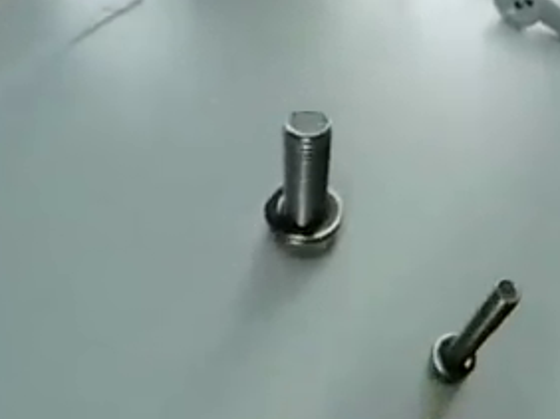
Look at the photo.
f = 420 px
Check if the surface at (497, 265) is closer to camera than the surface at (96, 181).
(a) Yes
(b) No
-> (a) Yes
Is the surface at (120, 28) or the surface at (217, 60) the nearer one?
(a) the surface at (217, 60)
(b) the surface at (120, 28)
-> (a) the surface at (217, 60)
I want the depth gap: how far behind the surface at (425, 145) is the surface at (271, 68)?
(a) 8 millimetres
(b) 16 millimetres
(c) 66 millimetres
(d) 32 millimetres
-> (c) 66 millimetres
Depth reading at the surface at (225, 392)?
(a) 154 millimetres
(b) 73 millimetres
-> (a) 154 millimetres
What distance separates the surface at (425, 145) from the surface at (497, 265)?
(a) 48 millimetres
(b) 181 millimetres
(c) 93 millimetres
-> (c) 93 millimetres
